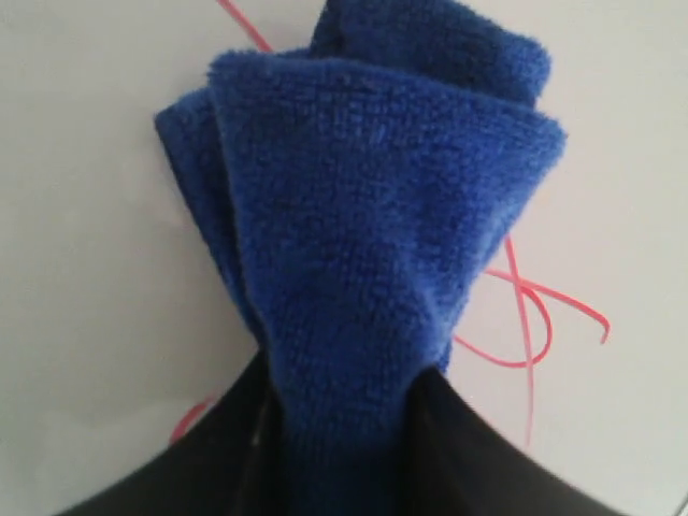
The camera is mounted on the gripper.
**What distance separates the whiteboard @ (87, 215) from the camera? (Use "unknown" if it's out of view.)**
11.0 centimetres.

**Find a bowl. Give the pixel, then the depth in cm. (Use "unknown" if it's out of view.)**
unknown

